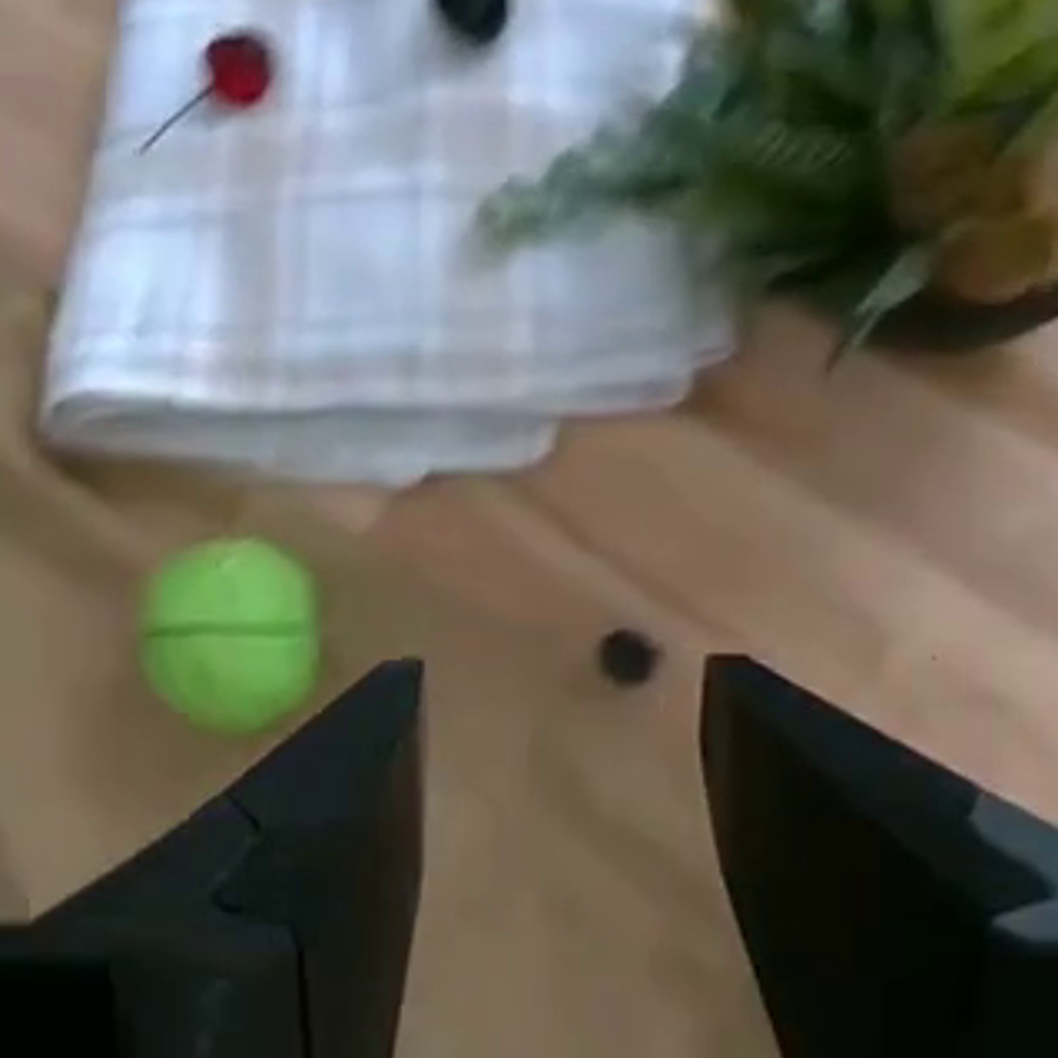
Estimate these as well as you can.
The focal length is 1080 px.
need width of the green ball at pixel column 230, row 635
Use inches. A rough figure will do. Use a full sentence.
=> The true width of the green ball at pixel column 230, row 635 is 2 inches.
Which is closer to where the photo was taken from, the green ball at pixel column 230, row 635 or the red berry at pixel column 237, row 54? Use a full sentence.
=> Of the green ball at pixel column 230, row 635 and the red berry at pixel column 237, row 54, the shallower in depth is the green ball.
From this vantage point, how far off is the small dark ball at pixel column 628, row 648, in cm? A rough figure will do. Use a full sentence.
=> From the viewpoint of this photo, the small dark ball at pixel column 628, row 648 is 29 centimetres away.
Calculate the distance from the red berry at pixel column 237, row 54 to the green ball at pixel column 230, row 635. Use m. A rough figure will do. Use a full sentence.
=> The red berry at pixel column 237, row 54 and the green ball at pixel column 230, row 635 sit about 0.19 metres from each other.
